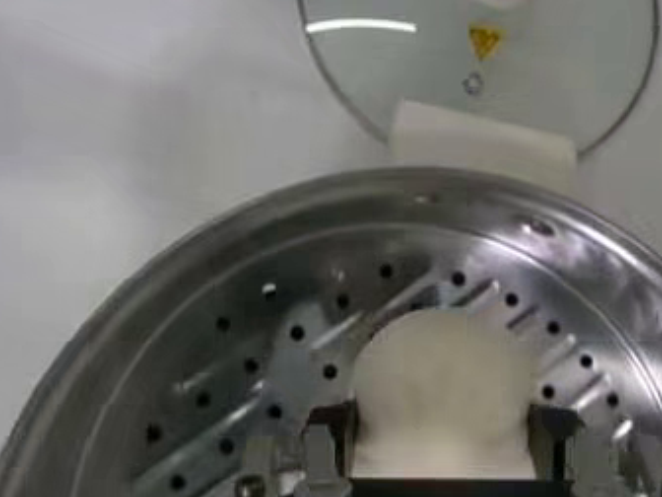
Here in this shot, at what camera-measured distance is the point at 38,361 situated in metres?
0.44

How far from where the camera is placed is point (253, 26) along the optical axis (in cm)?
48.6

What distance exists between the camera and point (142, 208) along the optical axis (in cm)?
45.8

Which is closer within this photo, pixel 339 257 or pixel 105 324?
pixel 105 324

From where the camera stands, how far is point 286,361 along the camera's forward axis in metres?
0.30

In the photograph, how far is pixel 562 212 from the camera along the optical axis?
0.25 meters

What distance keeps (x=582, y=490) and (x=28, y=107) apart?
44.3 centimetres

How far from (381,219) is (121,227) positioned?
23.6 centimetres

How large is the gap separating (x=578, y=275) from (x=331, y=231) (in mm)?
112

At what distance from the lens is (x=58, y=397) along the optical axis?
227 millimetres

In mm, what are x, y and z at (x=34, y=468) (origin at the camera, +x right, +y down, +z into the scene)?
(-99, 74, 229)

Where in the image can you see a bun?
[444,393]

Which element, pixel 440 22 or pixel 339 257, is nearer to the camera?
pixel 339 257

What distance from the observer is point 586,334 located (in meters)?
0.30

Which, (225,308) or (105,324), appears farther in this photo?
(225,308)

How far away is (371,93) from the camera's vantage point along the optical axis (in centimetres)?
48.0

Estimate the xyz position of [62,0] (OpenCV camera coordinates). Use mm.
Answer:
(-187, -174, 484)

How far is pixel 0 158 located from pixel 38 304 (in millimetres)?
102
